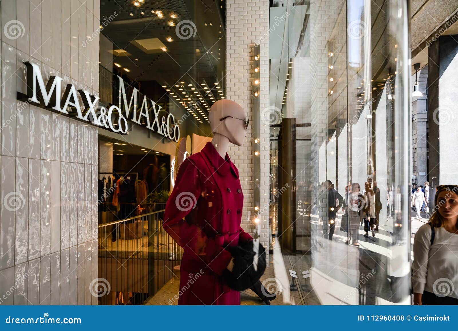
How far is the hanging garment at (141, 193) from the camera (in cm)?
295.3
